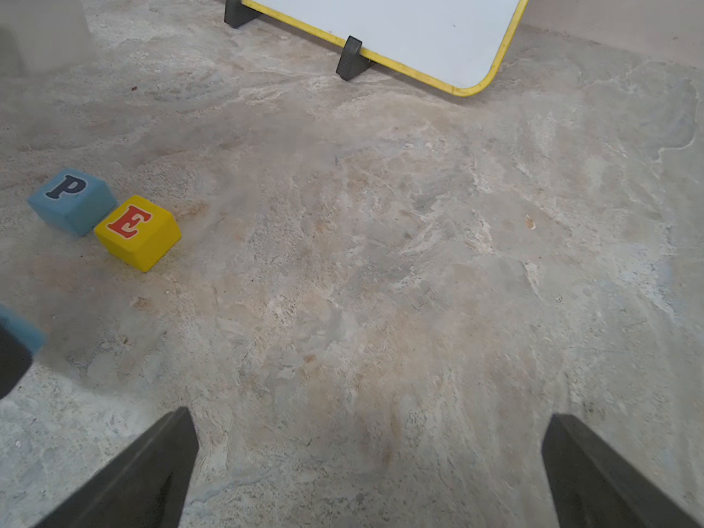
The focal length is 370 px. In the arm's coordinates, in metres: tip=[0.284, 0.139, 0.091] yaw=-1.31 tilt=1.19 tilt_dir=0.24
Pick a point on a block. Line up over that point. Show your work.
Block: pixel (138, 232)
Where the gripper would land: (355, 487)
Offset right in the picture ≈ -0.123 m
Offset up in the picture ≈ 0.102 m
Picture right, in the arm's axes = (cos(yaw), sin(yaw)) = (cos(-1.31), sin(-1.31)) = (0.258, -0.966)
Picture up, in the arm's axes = (-sin(yaw), cos(yaw)) = (0.966, 0.258)
Move = offset right × picture right + offset up × picture up = -0.123 × (0.258, -0.966) + 0.102 × (0.966, 0.258) = (0.067, 0.145) m
Goal = tip + move = (0.284, 0.139) + (0.067, 0.145) = (0.351, 0.284) m
Distance to move = √(0.067² + 0.145²) = 0.160 m
Lined up before moving (within 0.02 m)? 0.160 ≥ 0.02, so no
